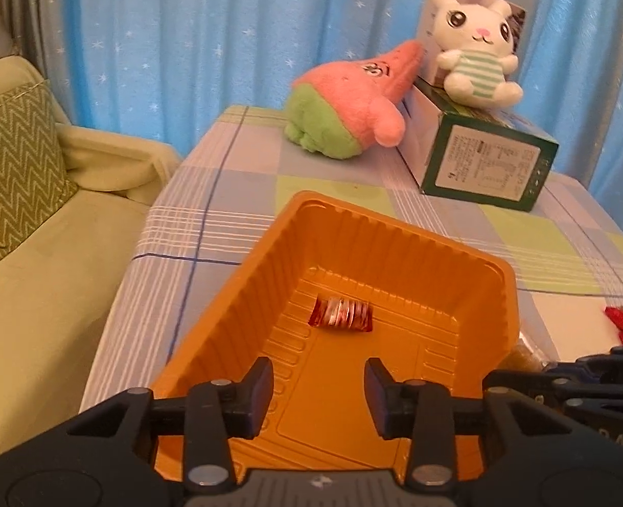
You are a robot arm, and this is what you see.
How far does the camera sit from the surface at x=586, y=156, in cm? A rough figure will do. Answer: Approx. 70 centimeters.
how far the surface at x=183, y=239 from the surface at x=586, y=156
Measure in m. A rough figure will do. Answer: Approx. 0.86 meters.
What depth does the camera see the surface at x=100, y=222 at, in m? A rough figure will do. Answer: Approx. 0.88 meters.
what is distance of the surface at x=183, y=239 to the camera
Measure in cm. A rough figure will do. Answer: Approx. 37 centimeters.
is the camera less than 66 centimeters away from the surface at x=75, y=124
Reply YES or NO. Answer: NO.
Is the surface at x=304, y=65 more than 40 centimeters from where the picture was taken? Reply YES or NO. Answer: YES.
